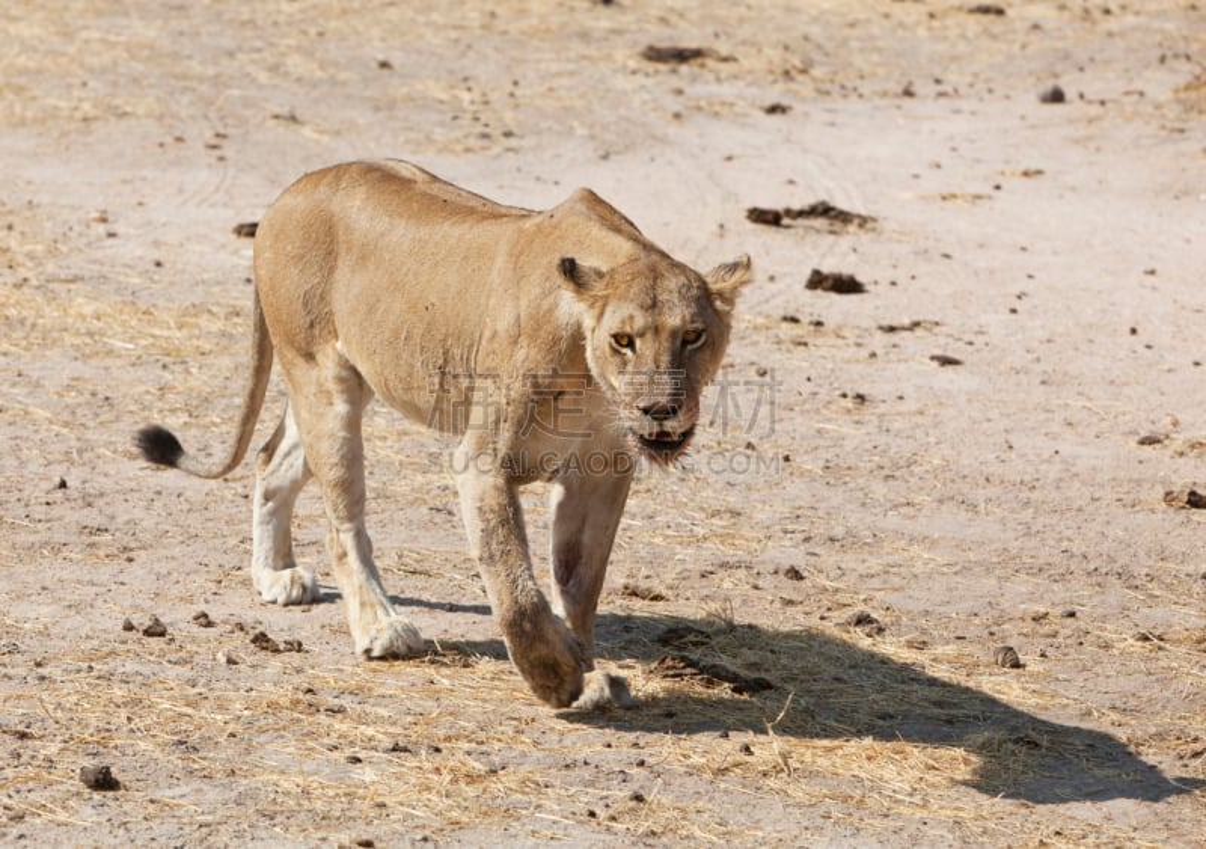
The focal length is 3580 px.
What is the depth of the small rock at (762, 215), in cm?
2795.3
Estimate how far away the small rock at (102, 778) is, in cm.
1006.2
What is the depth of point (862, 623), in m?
14.20
